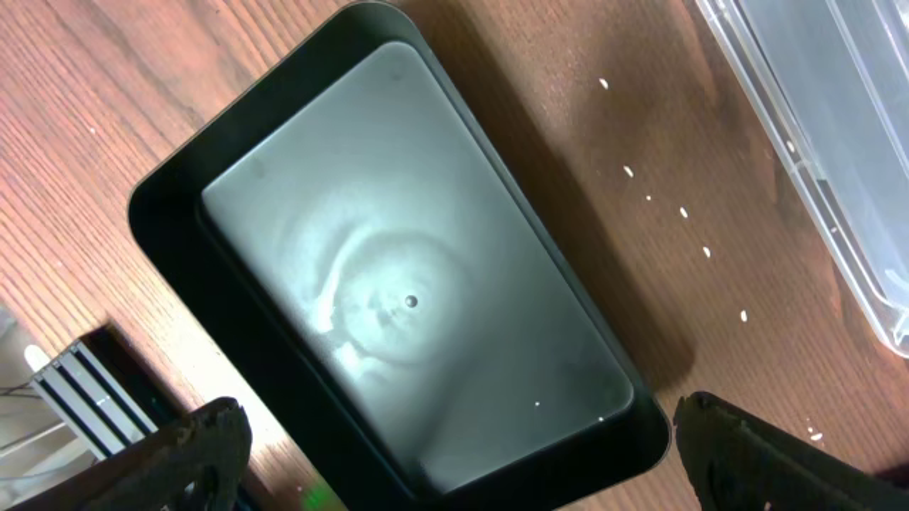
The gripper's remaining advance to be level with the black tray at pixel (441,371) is 6.0 inches.
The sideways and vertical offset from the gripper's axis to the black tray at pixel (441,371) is 0.4 inches left and 4.6 inches down.
